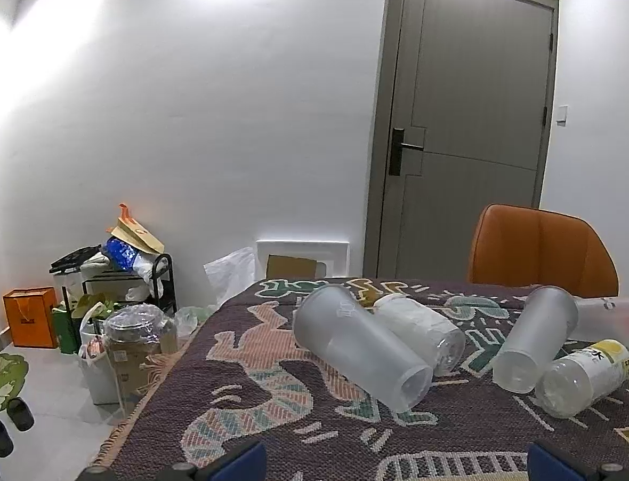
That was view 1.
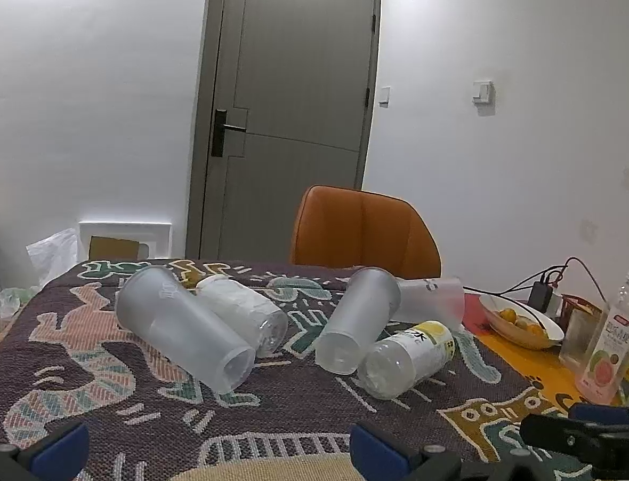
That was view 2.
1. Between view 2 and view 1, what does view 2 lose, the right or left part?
left
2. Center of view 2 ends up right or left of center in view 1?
right
